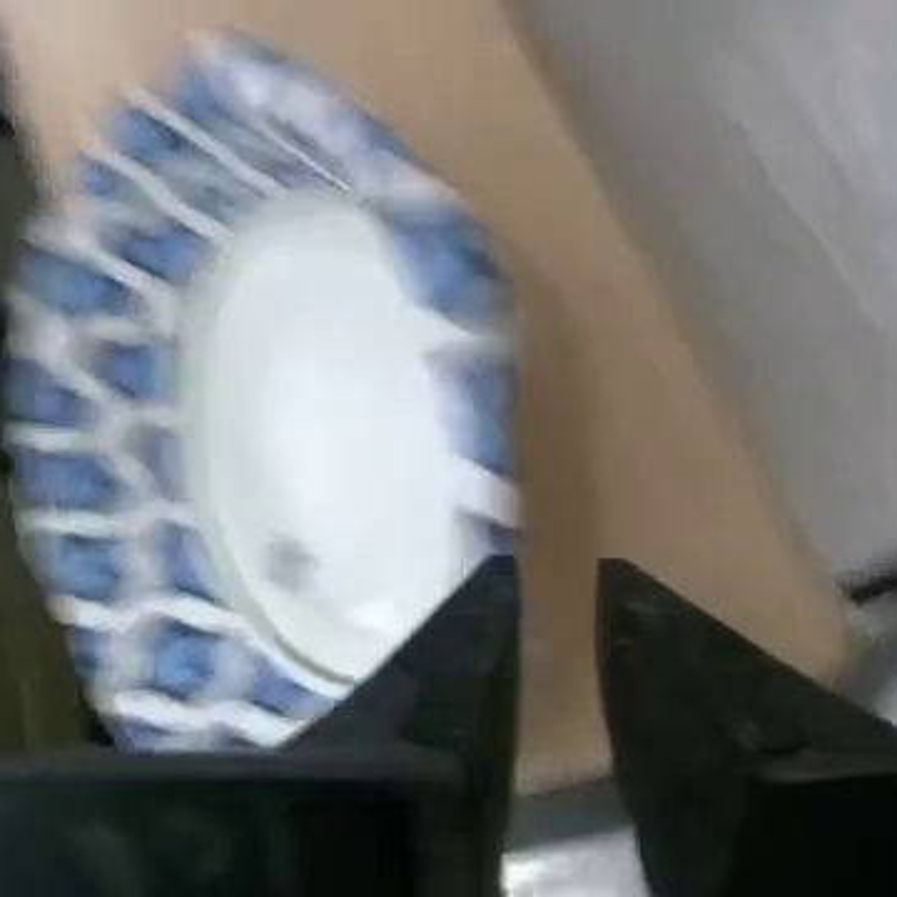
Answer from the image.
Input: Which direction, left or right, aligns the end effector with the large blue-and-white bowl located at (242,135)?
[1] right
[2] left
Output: 2
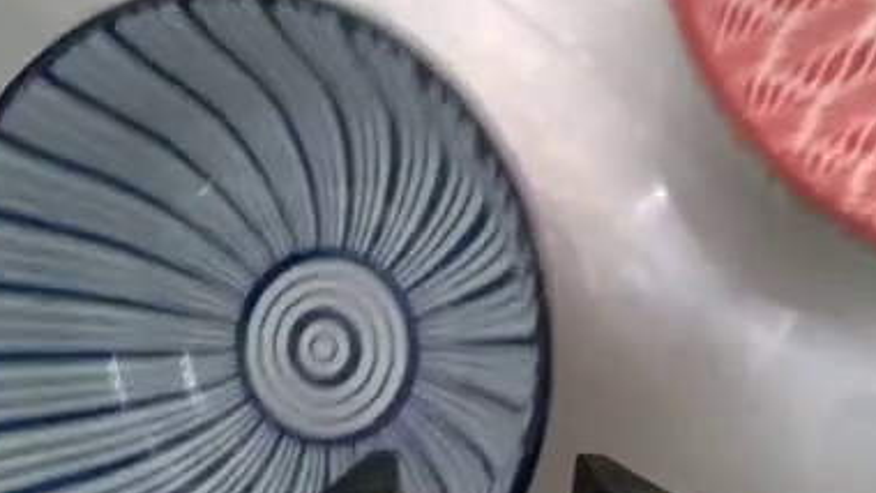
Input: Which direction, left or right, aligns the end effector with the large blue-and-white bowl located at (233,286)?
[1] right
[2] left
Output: 2
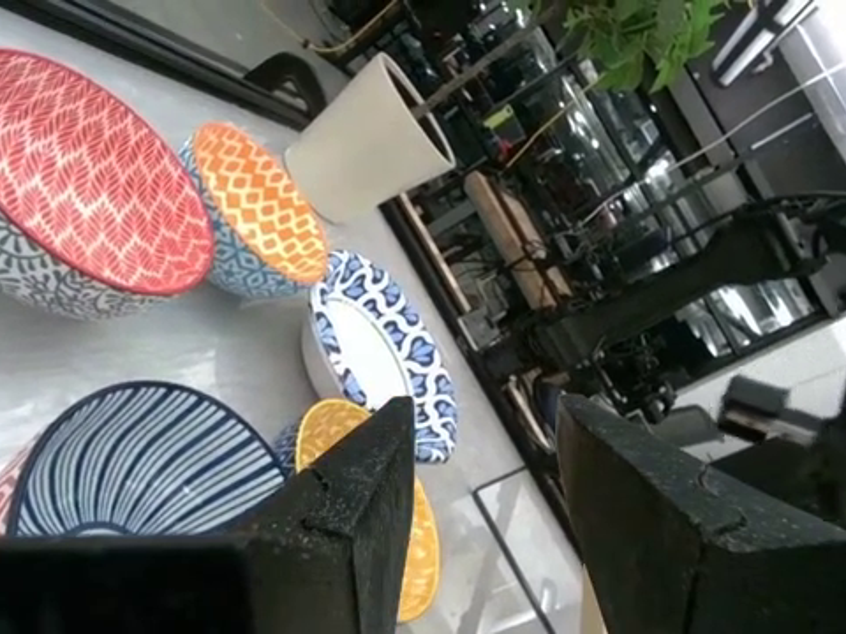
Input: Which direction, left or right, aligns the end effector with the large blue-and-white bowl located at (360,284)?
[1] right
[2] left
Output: 2
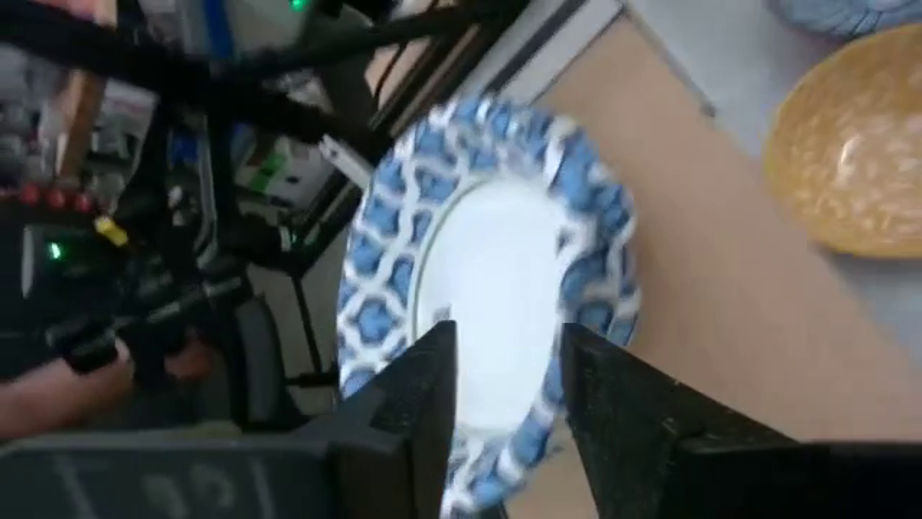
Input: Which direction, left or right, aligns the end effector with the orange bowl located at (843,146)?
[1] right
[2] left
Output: 1
